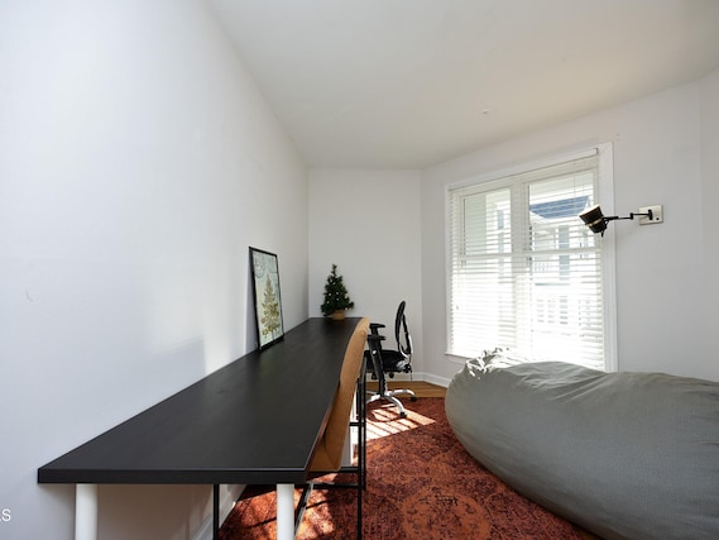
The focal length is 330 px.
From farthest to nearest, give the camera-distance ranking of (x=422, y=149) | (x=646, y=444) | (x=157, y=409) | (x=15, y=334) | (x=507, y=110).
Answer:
1. (x=422, y=149)
2. (x=507, y=110)
3. (x=646, y=444)
4. (x=157, y=409)
5. (x=15, y=334)

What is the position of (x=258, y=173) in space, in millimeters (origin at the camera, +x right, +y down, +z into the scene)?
(-665, -638, 2210)

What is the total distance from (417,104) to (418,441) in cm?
260

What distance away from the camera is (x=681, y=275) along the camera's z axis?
7.56 feet

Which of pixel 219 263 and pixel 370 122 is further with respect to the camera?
pixel 370 122

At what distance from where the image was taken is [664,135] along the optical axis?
7.80 ft

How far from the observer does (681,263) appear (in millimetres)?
2306

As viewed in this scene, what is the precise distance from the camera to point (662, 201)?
7.81ft

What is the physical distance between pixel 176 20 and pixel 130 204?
0.81 meters

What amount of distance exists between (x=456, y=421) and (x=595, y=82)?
8.47 ft

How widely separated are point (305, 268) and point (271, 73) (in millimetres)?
2086

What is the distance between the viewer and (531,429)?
1681 millimetres

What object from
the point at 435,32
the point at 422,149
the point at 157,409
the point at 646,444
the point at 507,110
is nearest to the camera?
the point at 157,409

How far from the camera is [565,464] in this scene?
4.91 ft

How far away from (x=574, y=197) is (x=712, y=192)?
2.93ft

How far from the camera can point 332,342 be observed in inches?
88.8

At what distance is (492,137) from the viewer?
124 inches

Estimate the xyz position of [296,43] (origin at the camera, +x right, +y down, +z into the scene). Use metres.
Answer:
(-0.35, -1.28, 1.87)

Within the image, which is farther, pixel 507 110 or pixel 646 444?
pixel 507 110

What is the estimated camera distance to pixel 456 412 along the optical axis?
7.36ft

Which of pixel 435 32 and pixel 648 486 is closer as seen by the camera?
pixel 648 486

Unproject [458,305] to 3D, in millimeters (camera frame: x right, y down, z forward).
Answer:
(1143, 407, 3714)

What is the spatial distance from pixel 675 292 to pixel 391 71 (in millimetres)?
2602
